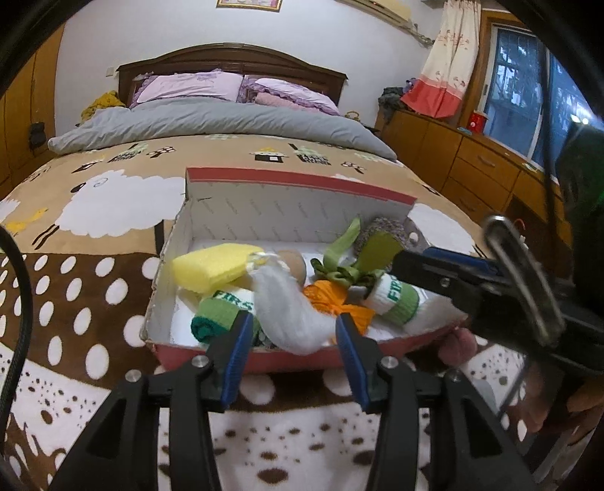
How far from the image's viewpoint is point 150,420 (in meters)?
0.05

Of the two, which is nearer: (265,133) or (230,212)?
(230,212)

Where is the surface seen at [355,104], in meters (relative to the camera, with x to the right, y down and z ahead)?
(0.626, -1.540, 1.878)

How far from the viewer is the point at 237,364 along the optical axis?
0.271ft

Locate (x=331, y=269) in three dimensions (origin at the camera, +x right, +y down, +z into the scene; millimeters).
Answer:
(36, 10, 210)

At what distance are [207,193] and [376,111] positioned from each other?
8.084ft

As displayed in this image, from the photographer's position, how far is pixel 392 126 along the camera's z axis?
178.8 centimetres

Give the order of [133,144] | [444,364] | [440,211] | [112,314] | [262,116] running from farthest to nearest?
[262,116] → [133,144] → [440,211] → [444,364] → [112,314]

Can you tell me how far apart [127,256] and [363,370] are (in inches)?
10.02

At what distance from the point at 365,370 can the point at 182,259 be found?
164 millimetres

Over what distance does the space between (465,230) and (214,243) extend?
576mm

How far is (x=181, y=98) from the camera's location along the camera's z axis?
3.283 feet

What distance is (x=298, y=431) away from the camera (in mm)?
126

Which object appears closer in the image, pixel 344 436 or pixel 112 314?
pixel 344 436

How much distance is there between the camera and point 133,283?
187 mm

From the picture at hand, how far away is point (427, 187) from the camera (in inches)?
28.85

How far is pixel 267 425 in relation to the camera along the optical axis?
0.13 metres

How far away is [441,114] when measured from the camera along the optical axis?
1375 mm

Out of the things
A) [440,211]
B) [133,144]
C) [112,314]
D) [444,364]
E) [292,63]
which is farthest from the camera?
[292,63]

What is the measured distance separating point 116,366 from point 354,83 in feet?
8.25

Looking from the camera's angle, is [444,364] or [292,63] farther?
[292,63]

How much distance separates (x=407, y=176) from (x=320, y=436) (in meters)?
0.92

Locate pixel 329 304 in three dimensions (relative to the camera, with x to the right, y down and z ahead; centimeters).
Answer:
(3.2, 3.9, 19.1)
